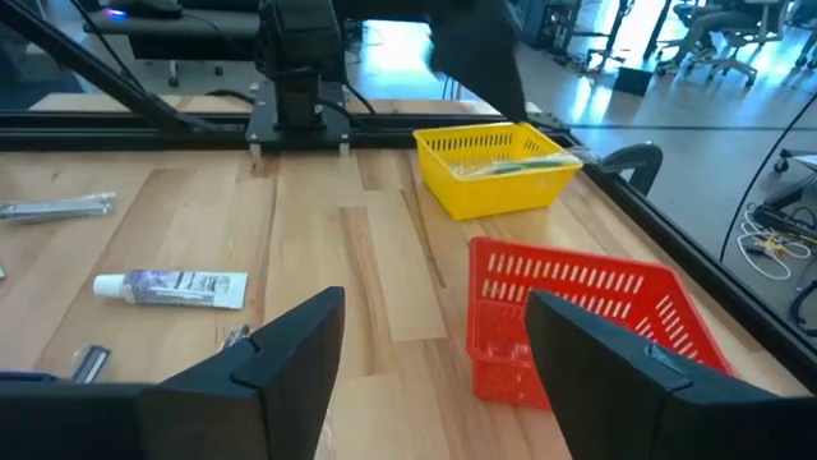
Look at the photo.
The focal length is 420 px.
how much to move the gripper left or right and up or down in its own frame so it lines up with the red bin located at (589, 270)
Right by 5.1 inches; down by 3.2 inches
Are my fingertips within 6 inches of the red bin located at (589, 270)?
No
